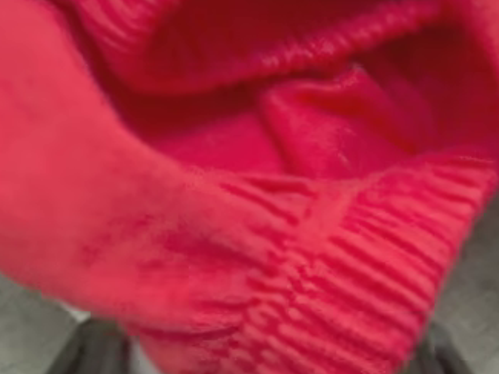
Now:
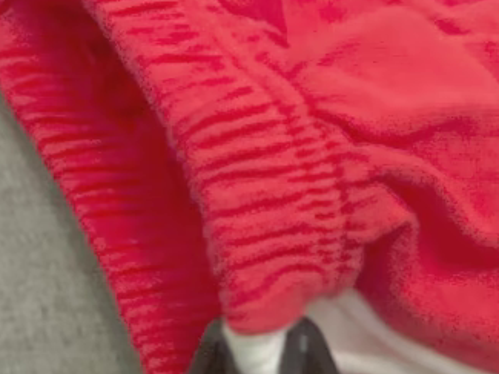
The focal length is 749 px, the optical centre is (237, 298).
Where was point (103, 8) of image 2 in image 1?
moved
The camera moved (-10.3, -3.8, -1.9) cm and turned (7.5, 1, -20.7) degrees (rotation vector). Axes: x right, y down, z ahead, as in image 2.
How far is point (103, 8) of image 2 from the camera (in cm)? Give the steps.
In image 1: it moved, so can't triangulate
Depth by eye ≈ 12.0 cm
